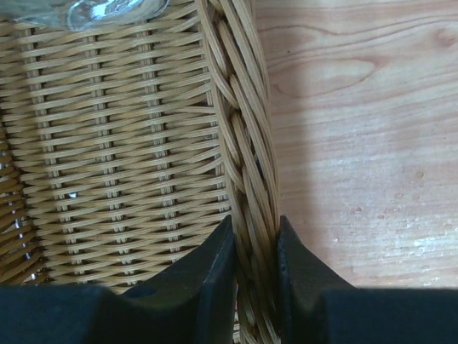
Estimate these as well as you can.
Give me the side offset to the wicker basket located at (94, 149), measured from the fingertips.
(a) left by 77 mm (b) right by 77 mm
(a)
Robot, how far forward along the gripper's pointing direction is the wicker basket from your fingertips?
(a) 72 mm (b) 38 mm
(b)
